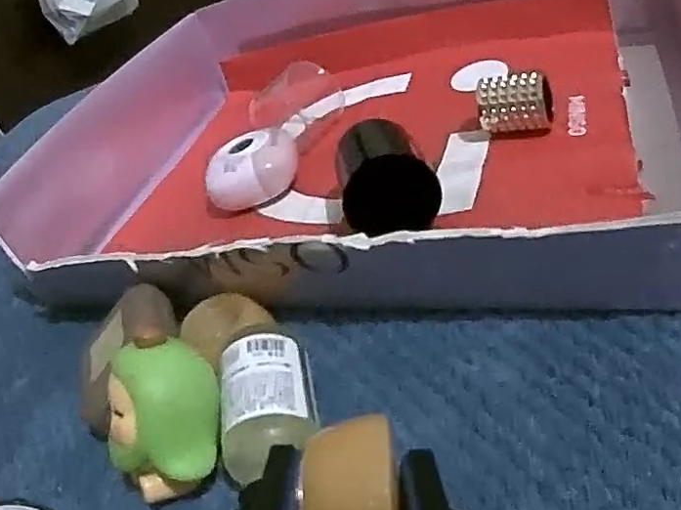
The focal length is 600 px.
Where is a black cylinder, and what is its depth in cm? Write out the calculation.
Location: (393, 190)
Edge pixels: (340, 181), (433, 169)
Apparent size = √((433 − 340)² + (181 − 169)²) = 94 px
True size ≈ 3.3 cm
Depth = focal length × true size ÷ apparent size = 600 × 3.3 ÷ 94 = 21.1 cm
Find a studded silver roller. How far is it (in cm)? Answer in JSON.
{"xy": [518, 102], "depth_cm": 23.4}
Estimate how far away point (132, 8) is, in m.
1.08
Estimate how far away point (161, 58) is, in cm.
34.5
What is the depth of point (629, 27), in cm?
28.4
